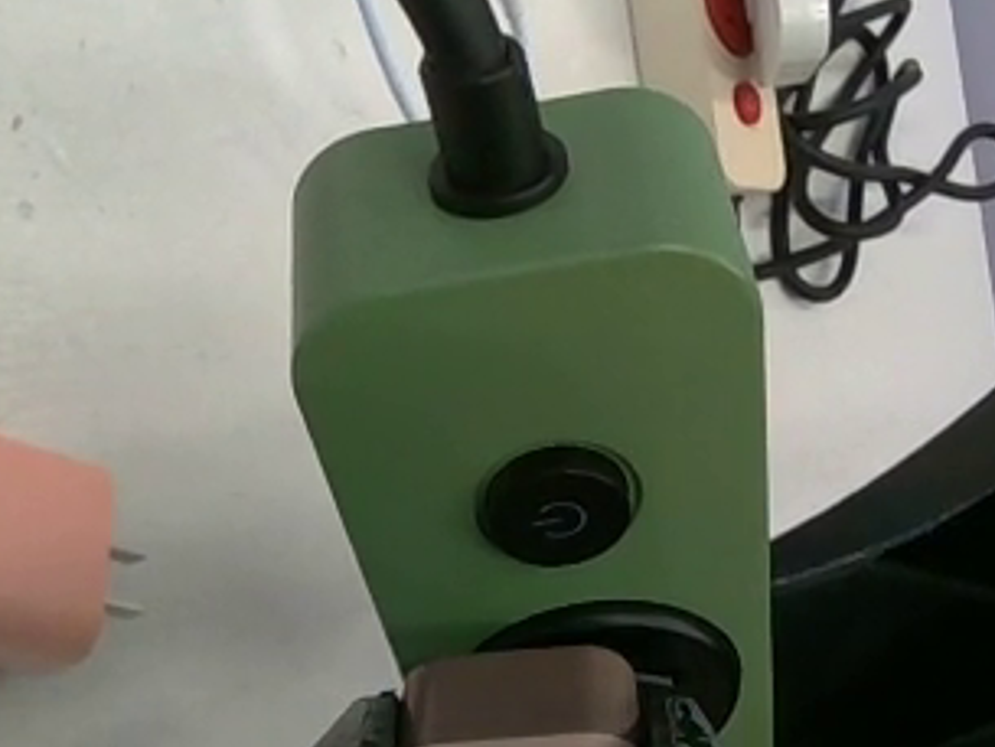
Question: Reading the image from its top edge downward, does the power button at (556, 507) come after the green socket strip at (526, 386)?
Answer: yes

Question: Reading the photo as a north-up map, which of the power button at (556, 507) or the green socket strip at (526, 386) would you reach first when walking in from its southern edge?
Answer: the power button

